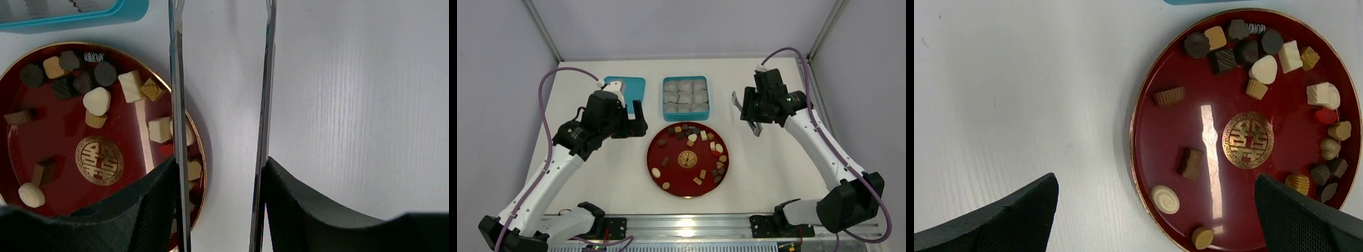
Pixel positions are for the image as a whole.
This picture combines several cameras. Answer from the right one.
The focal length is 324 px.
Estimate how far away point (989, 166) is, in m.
0.322
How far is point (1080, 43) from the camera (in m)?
0.338
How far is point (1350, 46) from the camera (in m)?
0.428
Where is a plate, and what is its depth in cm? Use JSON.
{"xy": [1170, 141], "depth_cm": 36.6}
